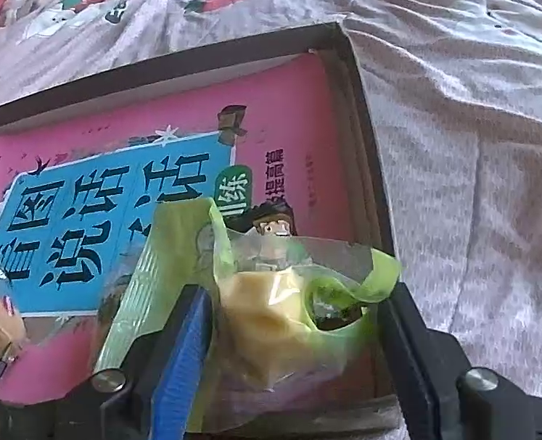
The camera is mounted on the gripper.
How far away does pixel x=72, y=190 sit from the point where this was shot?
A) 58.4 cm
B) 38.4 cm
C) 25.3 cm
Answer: C
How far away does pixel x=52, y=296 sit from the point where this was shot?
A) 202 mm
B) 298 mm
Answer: A
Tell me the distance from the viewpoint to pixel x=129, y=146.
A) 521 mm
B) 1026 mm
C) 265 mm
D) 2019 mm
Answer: C
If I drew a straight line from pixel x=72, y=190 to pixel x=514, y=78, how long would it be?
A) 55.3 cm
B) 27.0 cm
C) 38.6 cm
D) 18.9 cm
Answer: B
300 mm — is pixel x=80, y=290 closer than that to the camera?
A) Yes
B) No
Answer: A
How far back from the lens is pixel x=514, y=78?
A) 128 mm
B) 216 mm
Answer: B
